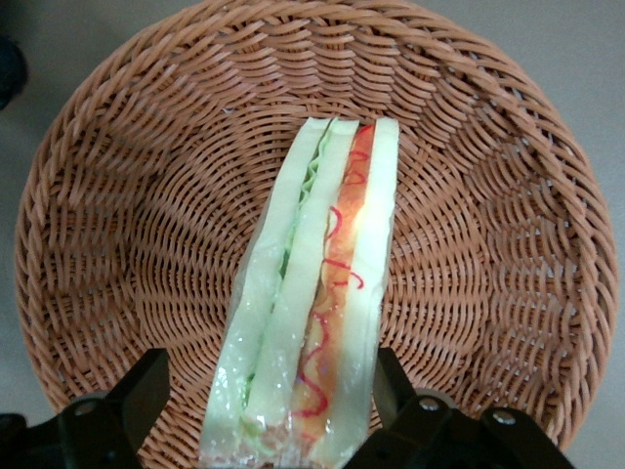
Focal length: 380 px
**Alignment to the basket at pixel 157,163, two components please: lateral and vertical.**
left by 7.8 centimetres, then up by 8.6 centimetres

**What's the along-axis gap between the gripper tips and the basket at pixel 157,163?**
6.9 centimetres

